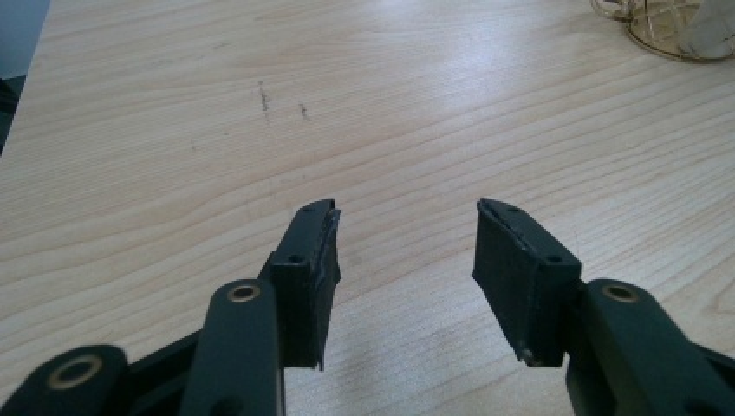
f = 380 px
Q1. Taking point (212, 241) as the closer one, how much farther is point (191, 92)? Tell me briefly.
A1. Point (191, 92) sits 66 mm further back.

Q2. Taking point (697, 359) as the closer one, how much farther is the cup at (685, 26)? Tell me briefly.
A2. The cup at (685, 26) sits 160 mm further back.

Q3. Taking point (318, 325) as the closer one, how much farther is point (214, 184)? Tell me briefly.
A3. Point (214, 184) sits 109 mm further back.

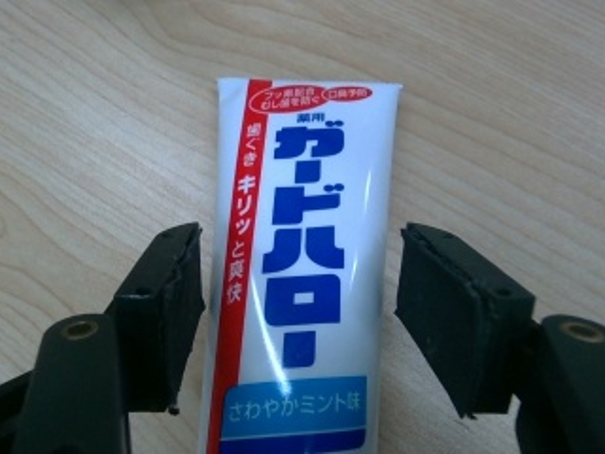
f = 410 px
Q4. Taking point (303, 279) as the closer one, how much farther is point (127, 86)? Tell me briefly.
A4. Point (127, 86) sits 47 mm further back.

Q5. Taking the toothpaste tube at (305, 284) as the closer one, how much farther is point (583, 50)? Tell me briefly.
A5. Point (583, 50) sits 61 mm further back.

